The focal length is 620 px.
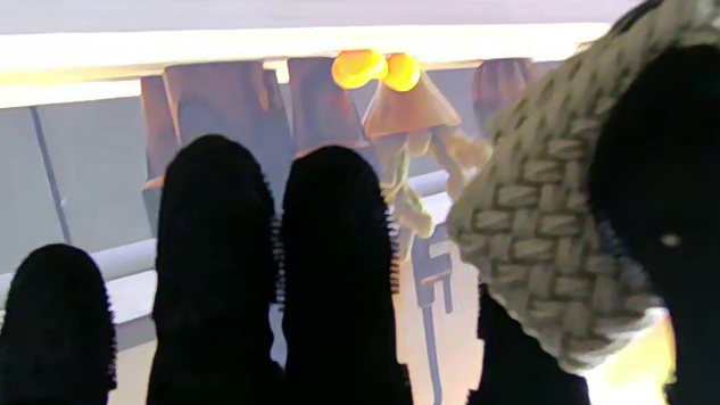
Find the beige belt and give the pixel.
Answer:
[556, 249]

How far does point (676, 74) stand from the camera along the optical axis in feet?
0.278

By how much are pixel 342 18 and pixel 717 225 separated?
0.455 metres

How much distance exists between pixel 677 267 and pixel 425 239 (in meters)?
0.481

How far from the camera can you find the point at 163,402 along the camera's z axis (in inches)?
3.40

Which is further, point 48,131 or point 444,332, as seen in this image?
point 444,332

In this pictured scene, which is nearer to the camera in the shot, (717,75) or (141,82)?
(717,75)

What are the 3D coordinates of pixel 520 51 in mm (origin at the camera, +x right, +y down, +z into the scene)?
(158, -147, 657)

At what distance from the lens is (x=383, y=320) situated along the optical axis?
9.7 centimetres

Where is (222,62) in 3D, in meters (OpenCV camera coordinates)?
(-0.093, -0.093, 0.426)

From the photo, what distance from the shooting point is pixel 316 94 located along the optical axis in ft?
1.572

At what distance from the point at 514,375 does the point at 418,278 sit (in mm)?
426

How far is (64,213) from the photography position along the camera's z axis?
1.137 feet

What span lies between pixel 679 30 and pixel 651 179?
0.033 metres

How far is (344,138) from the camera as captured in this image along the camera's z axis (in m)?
0.493

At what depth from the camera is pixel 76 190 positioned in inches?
13.90

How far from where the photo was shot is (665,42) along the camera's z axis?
97 mm

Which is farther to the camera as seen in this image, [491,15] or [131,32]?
[491,15]
